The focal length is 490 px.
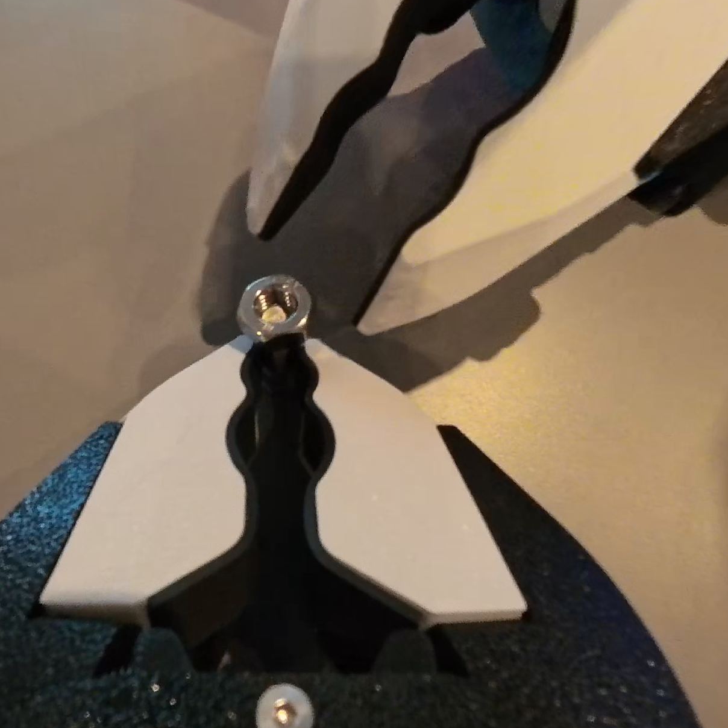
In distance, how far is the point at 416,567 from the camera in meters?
0.070

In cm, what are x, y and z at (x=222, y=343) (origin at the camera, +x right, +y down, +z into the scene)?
(-4.6, -0.7, 15.1)

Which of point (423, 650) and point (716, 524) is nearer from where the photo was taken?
point (423, 650)

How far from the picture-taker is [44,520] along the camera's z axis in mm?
67

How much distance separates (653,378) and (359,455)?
122mm

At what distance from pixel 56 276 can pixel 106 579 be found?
126mm

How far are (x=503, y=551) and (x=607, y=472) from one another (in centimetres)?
9.7

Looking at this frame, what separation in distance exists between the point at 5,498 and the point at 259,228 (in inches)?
4.19

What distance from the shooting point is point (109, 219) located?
159 millimetres

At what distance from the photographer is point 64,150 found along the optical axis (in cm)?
16.5

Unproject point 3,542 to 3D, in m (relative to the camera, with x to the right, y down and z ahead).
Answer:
(-0.053, 0.026, 0.062)

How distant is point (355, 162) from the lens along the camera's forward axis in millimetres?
182

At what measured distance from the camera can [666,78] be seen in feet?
0.299

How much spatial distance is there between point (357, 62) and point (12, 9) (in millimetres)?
187

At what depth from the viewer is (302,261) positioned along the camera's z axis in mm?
165

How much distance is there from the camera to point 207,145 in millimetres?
175

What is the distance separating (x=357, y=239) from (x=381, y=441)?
0.321 ft

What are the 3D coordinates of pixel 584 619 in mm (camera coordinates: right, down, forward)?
(28, 33, 68)

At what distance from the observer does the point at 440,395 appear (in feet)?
0.517
